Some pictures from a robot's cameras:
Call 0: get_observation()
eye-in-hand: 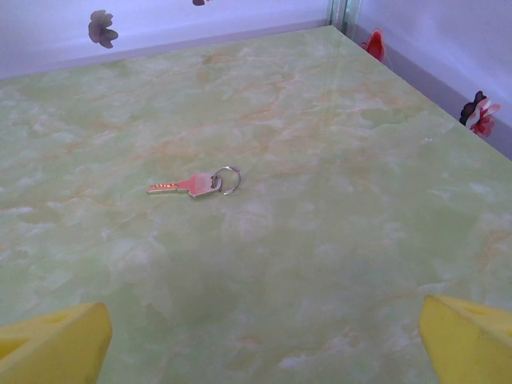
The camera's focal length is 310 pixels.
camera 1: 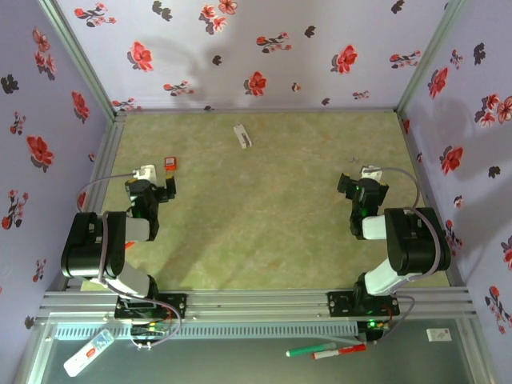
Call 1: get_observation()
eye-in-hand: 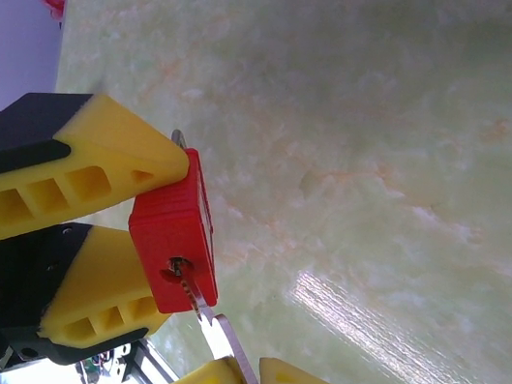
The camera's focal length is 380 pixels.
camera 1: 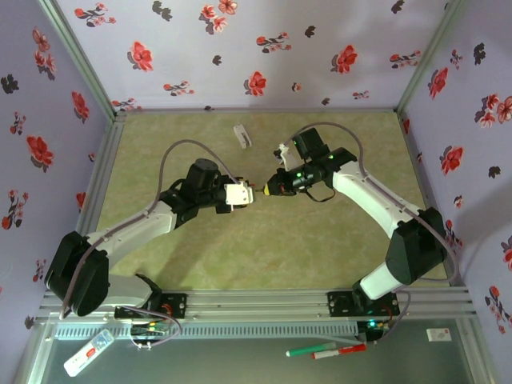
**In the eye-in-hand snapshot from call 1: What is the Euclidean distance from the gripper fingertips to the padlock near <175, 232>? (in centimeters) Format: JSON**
{"result_cm": 4.4}

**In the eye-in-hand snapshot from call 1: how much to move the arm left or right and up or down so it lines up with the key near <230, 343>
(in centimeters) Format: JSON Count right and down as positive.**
{"right_cm": -0.4, "down_cm": -1.3}

